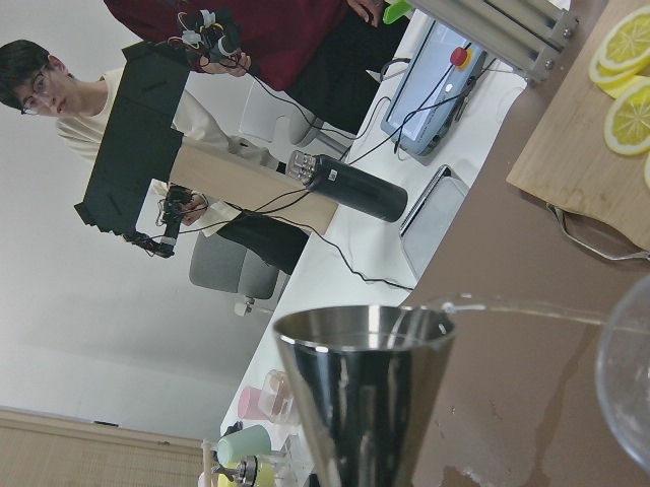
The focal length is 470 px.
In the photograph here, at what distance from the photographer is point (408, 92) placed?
37.02 inches

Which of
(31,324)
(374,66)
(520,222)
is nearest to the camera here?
(520,222)

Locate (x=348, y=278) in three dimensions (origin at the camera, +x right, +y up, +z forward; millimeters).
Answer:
(49, -68, 996)

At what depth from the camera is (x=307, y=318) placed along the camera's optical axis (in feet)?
0.91

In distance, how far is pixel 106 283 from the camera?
241.9 cm

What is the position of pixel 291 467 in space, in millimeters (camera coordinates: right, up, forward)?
(-54, -356, 759)

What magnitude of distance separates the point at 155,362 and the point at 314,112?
5.976 ft

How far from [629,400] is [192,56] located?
3.481ft

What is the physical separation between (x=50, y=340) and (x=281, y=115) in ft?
5.51

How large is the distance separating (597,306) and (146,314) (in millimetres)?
2484

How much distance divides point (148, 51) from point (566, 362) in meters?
0.92

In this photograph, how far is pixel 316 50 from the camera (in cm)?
135.0

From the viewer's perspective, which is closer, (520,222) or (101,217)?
(520,222)

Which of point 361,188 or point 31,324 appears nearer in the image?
point 361,188

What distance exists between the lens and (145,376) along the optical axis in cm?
265.4

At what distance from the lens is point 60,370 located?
8.228 feet

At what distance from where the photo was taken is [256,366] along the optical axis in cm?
134.5

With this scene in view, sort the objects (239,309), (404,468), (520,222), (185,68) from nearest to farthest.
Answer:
1. (404,468)
2. (520,222)
3. (185,68)
4. (239,309)

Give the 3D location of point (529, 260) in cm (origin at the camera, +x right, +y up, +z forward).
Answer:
(18.8, -1.3, 43.5)

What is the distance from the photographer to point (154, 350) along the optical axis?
2.62m

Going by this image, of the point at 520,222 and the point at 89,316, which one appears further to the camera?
the point at 89,316

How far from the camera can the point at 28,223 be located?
2.23 metres

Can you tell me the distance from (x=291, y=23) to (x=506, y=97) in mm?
781
